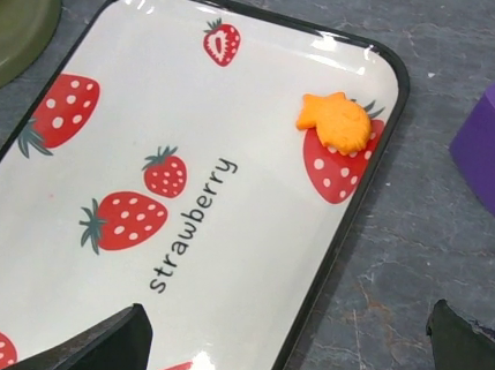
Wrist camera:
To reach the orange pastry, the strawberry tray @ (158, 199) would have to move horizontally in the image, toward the right.
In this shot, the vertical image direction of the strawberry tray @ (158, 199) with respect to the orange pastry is down.
